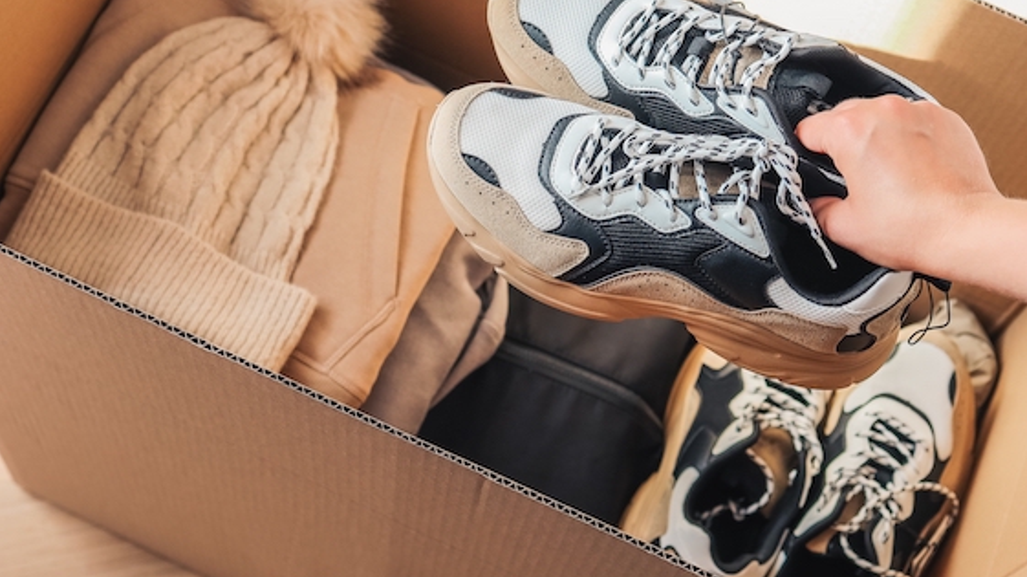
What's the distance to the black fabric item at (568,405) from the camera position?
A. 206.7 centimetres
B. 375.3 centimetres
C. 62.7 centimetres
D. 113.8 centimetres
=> D. 113.8 centimetres
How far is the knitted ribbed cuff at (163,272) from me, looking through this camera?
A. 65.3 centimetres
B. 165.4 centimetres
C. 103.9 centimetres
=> C. 103.9 centimetres
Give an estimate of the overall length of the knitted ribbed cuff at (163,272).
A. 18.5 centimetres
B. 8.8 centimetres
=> A. 18.5 centimetres
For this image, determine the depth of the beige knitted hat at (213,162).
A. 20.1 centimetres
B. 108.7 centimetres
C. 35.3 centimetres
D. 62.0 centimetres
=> B. 108.7 centimetres
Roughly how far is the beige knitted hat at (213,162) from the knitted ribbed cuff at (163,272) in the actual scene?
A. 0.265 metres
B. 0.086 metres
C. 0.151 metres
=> B. 0.086 metres
